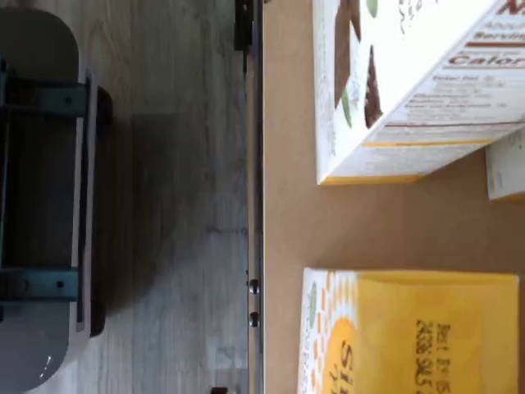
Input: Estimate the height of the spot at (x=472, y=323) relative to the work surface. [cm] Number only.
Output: 13.7
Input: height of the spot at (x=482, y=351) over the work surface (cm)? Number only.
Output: 13.5
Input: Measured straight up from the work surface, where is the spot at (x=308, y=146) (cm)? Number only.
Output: 0.0
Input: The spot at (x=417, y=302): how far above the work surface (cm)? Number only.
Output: 13.7
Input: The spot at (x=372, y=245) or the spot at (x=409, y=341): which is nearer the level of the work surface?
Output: spot at (x=372, y=245)
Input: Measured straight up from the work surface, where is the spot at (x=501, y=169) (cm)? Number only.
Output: 1.7
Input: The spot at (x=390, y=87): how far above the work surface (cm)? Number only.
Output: 13.9
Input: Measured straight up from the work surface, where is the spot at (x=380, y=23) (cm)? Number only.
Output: 13.7
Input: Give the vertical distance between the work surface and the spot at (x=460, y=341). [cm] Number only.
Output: 13.7
